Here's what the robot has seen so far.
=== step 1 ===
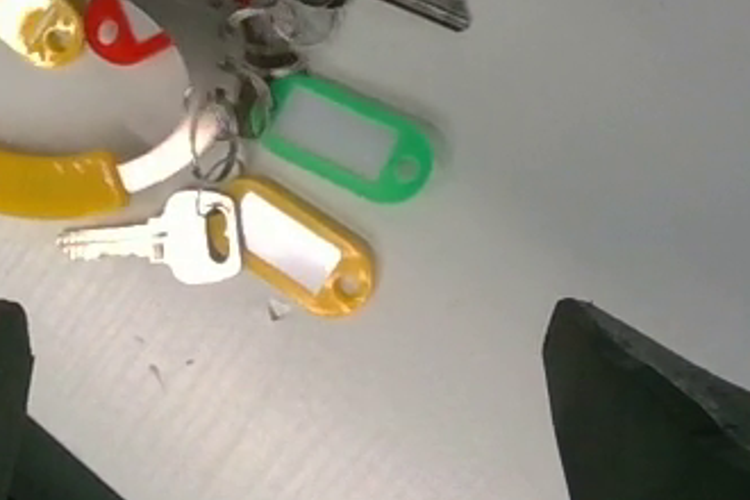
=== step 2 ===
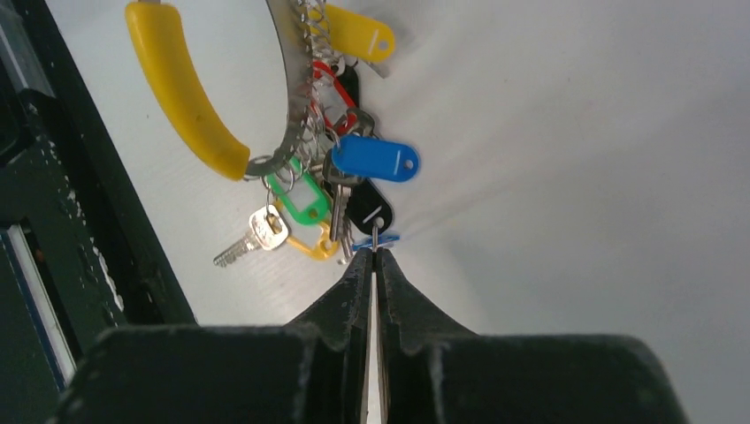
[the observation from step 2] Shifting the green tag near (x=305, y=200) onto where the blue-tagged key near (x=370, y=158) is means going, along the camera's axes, 1.5 inches to the right, 0.9 inches up and 0.4 inches back.
